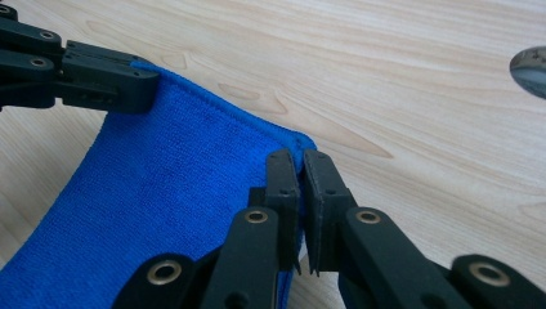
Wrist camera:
closer: pixel [216, 125] or pixel [345, 191]: pixel [345, 191]
closer: pixel [341, 79] or pixel [465, 195]: pixel [465, 195]
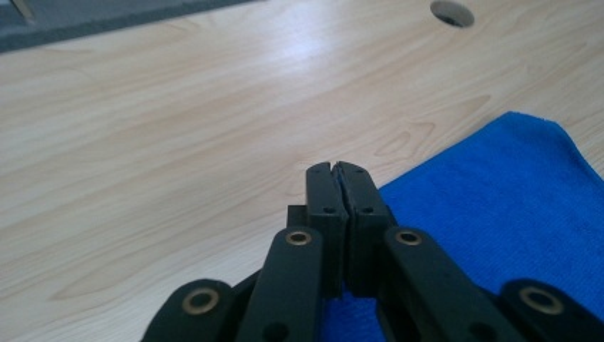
closer: pixel [406, 274] or pixel [278, 70]: pixel [406, 274]
closer: pixel [316, 241] or pixel [453, 100]: pixel [316, 241]
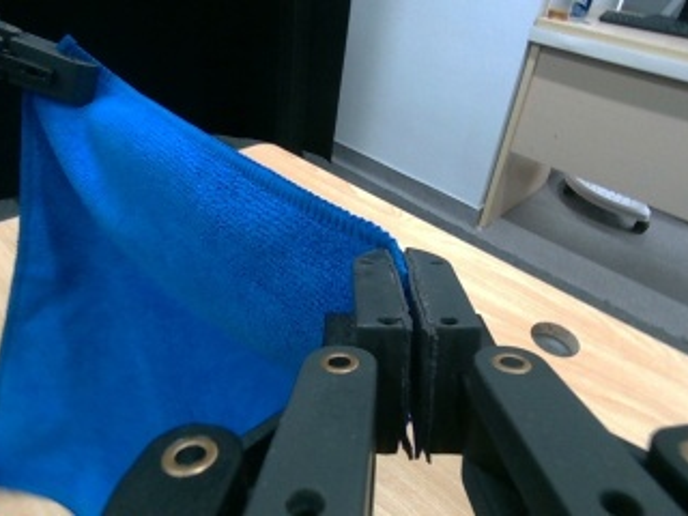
closer: pixel [368, 394] or pixel [102, 484]: pixel [368, 394]
closer: pixel [413, 44] or pixel [345, 119]: pixel [413, 44]
